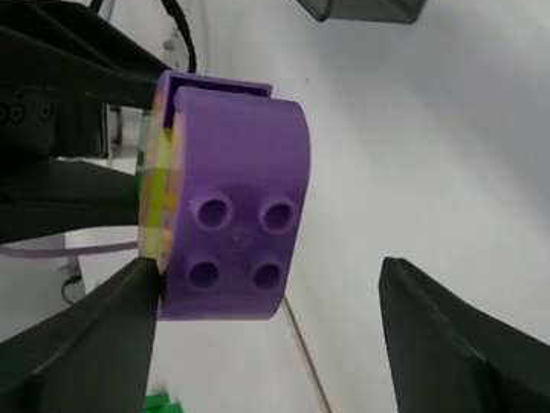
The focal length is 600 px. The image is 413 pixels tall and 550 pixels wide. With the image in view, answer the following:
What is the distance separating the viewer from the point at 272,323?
49.2cm

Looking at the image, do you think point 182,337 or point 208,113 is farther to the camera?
point 182,337

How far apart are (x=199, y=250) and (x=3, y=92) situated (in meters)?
0.115

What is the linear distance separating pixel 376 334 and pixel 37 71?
27.2 cm

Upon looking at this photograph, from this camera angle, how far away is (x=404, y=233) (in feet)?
1.157

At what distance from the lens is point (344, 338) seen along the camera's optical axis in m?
0.411

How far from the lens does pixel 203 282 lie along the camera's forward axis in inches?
5.84

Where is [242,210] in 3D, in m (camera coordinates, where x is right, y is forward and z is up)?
(-0.008, 0.142, -0.001)

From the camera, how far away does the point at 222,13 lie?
1.806 feet

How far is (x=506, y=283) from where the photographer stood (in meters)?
0.292

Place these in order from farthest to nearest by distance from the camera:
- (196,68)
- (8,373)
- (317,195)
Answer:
1. (196,68)
2. (317,195)
3. (8,373)

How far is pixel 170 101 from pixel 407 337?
0.091 meters

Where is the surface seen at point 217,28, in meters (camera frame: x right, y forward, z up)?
(-0.054, 0.559, 0.167)

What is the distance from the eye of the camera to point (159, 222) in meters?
0.157

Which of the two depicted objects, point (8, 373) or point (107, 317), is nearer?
point (8, 373)

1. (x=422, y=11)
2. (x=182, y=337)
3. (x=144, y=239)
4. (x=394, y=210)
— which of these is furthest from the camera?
(x=182, y=337)

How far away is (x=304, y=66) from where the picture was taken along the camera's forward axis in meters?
0.434

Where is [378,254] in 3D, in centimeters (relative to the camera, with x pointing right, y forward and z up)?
(6.4, 37.4, -3.0)

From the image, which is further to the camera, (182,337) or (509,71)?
(182,337)

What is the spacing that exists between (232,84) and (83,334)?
88 millimetres

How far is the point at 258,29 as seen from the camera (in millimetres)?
490

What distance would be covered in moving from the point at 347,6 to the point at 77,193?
175 millimetres

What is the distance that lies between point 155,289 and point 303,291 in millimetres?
322
